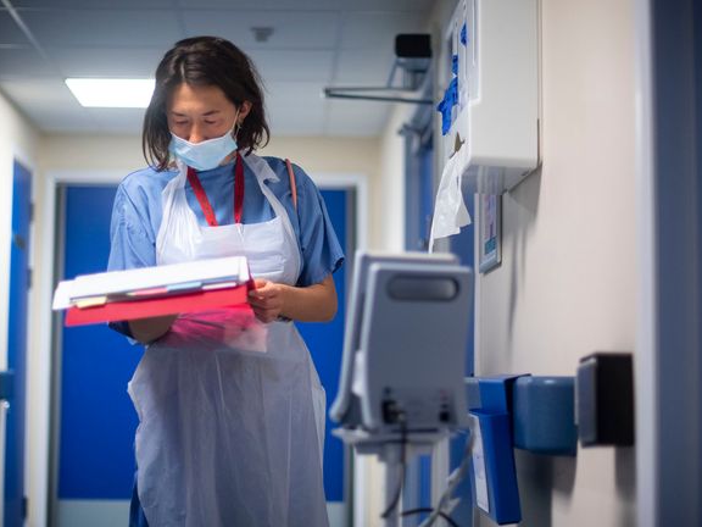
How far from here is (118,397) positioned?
5466mm

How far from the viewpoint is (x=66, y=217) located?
5526 millimetres

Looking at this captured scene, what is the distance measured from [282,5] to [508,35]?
1.78 meters

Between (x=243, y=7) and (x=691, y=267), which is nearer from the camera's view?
(x=691, y=267)

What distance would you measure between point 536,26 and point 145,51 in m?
2.45

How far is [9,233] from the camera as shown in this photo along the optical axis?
485cm

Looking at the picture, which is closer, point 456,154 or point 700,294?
point 700,294

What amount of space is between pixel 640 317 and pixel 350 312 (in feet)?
1.40

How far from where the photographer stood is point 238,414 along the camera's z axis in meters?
1.76

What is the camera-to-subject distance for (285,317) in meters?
1.80

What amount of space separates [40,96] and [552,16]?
3.40 metres

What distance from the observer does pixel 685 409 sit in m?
1.40

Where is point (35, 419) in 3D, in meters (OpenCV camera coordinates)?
(-1.65, 0.81, 5.37)

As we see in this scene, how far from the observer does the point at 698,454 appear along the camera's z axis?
1402 millimetres

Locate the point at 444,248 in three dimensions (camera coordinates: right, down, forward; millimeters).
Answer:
(328, -54, 3616)

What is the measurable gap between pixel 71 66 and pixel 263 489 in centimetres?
308

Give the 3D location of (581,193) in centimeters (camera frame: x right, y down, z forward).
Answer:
(39, -12, 175)

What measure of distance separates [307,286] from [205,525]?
1.51 feet

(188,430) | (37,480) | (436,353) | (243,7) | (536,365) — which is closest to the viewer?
(436,353)

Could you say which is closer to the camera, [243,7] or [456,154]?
[456,154]

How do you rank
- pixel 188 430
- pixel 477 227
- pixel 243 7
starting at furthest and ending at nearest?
1. pixel 243 7
2. pixel 477 227
3. pixel 188 430

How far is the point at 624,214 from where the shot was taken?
1.55 meters

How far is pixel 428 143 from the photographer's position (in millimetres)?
4081
